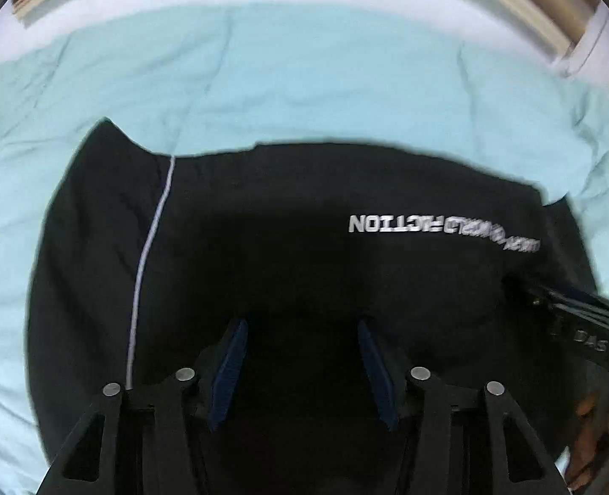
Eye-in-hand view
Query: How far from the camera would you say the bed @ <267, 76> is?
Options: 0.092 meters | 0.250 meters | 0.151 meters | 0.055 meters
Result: 0.250 meters
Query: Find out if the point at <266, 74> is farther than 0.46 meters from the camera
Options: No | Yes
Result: No
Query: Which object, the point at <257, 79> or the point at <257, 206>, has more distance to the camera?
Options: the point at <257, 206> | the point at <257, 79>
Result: the point at <257, 79>
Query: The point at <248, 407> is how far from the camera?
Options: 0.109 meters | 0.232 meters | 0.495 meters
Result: 0.109 meters
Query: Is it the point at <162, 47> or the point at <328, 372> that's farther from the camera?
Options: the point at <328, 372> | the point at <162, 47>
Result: the point at <162, 47>
